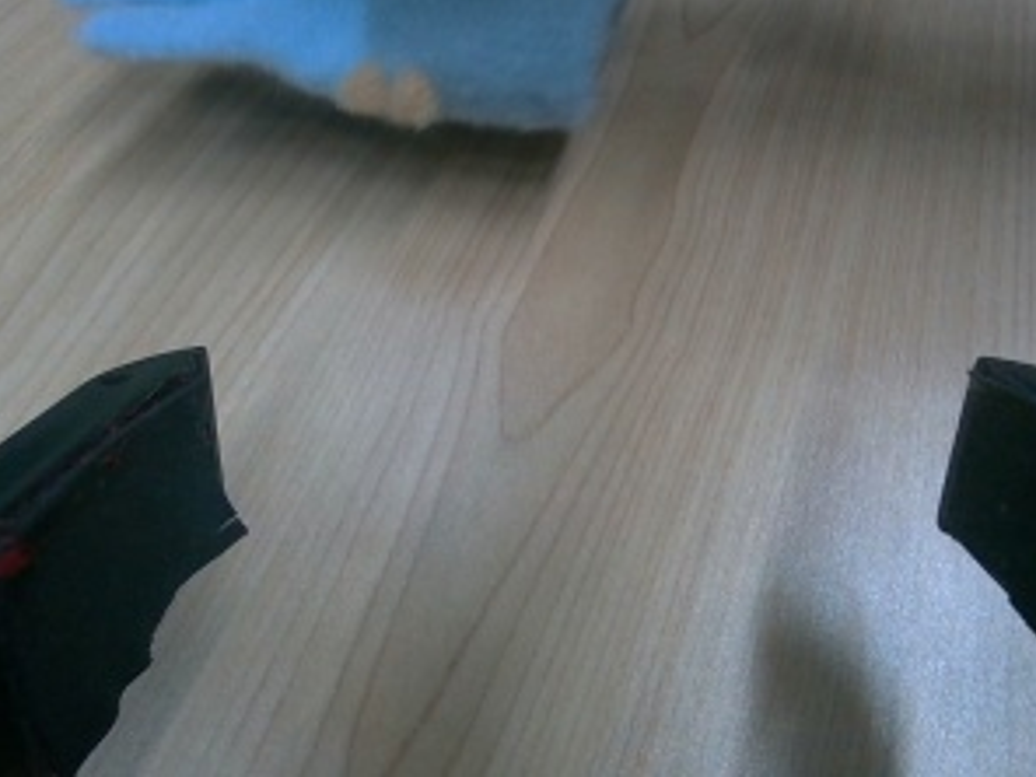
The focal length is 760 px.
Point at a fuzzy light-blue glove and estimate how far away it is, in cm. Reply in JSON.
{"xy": [463, 40], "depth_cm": 15.7}
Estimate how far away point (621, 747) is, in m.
0.105
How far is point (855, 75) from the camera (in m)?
0.187
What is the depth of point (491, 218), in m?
0.167
